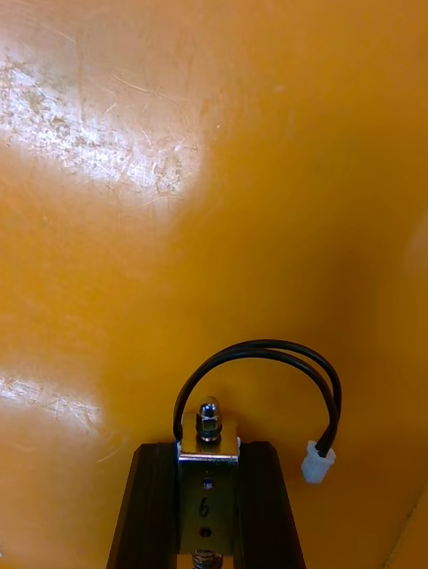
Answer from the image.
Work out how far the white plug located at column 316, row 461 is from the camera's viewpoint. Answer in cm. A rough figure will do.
10 cm.
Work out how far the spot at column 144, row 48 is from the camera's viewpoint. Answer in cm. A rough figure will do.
8 cm.
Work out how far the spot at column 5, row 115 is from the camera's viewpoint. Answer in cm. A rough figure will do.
8 cm.
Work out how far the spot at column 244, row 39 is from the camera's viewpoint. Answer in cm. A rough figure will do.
8 cm.
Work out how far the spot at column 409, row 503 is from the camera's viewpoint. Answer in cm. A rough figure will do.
11 cm.
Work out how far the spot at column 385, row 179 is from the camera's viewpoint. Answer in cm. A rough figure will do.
9 cm.
